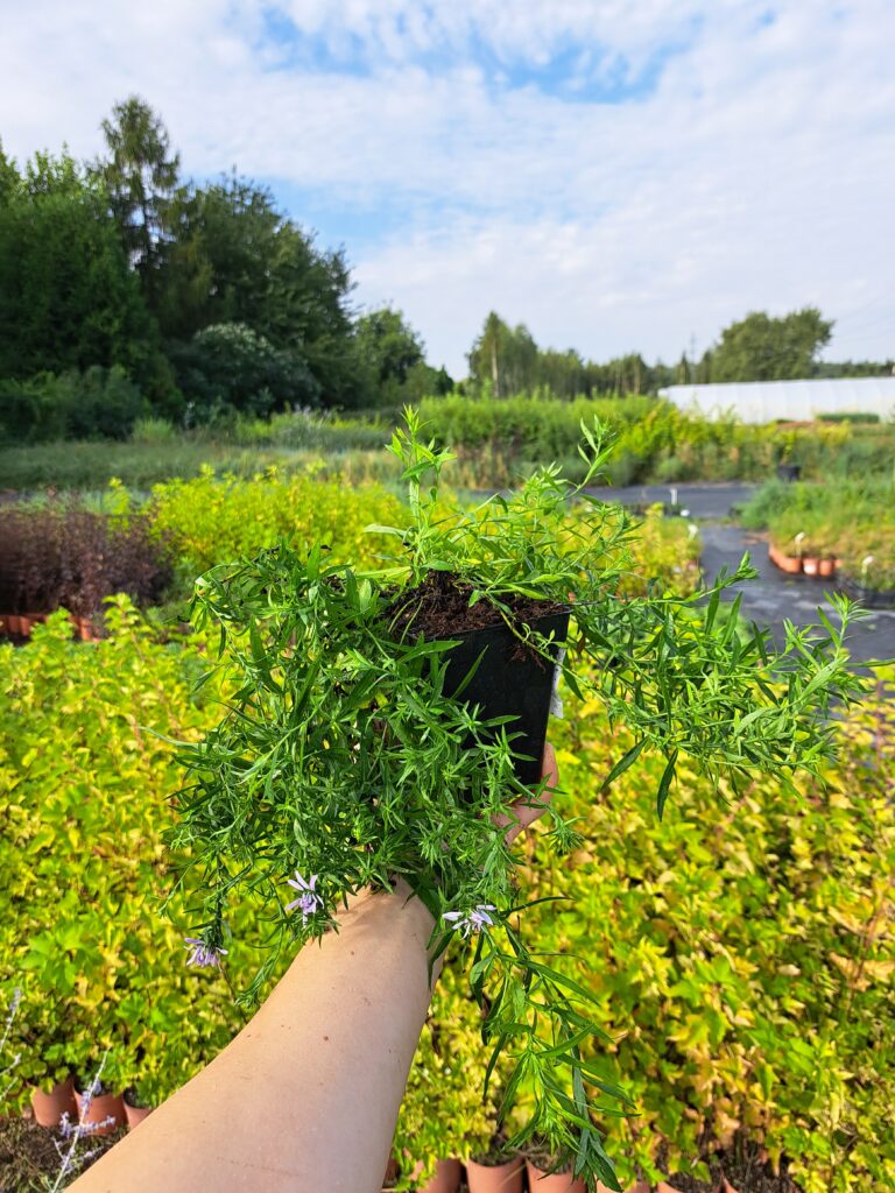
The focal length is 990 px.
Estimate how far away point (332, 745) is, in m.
0.580
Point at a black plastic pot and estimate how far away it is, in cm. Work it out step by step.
Position in the image: (509, 684)
Edges: (495, 626), (535, 784)
Apparent size = √((535 − 495)² + (784 − 626)²) = 163 px
True size ≈ 10.7 cm
Depth = focal length × true size ÷ apparent size = 990 × 10.7 ÷ 163 = 65.0 cm
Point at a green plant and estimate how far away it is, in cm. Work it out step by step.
Position in the image: (457, 757)
Edges: (177, 847), (845, 602)
Apparent size = √((845 − 177)² + (847 − 602)²) = 712 px
True size ≈ 42.4 cm
Depth = focal length × true size ÷ apparent size = 990 × 42.4 ÷ 712 = 59.0 cm
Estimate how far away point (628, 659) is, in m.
0.641
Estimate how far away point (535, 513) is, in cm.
67.0
